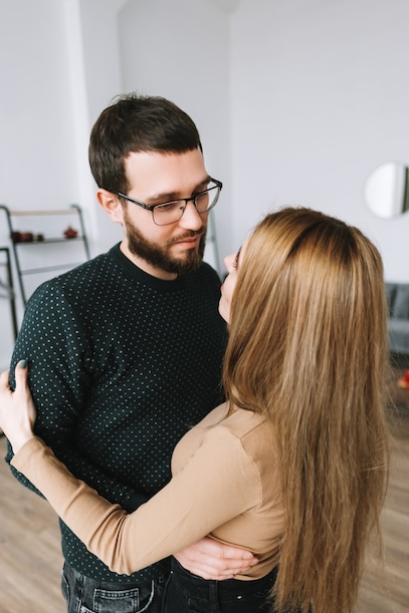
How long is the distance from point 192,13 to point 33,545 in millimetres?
5244

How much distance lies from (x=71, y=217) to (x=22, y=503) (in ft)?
8.05

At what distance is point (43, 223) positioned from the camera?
3.71m

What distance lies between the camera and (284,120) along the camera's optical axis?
501cm

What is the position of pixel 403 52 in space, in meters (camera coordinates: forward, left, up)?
(4.14, -1.95, 2.49)

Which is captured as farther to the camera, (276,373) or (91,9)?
(91,9)

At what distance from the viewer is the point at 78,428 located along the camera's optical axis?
0.90m

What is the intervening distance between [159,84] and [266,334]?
4479 millimetres

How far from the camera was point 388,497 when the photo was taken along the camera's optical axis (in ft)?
7.85

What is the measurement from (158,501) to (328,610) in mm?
462

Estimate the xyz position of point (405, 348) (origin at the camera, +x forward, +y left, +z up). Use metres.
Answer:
(4.02, -1.90, -0.40)

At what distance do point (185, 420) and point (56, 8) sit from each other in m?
3.91

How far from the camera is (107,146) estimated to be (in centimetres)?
96

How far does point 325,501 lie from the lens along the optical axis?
77 centimetres

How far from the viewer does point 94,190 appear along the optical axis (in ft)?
12.8

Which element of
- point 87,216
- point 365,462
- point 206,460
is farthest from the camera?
point 87,216

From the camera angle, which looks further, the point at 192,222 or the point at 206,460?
the point at 192,222

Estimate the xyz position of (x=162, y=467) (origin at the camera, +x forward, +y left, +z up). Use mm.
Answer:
(944, 93, -355)

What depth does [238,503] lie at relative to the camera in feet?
2.26

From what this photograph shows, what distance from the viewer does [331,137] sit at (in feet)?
15.4

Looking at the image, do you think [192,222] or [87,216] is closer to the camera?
[192,222]

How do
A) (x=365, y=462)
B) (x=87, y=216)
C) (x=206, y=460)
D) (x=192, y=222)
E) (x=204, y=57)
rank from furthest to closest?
(x=204, y=57)
(x=87, y=216)
(x=192, y=222)
(x=365, y=462)
(x=206, y=460)

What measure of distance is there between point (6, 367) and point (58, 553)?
195 centimetres
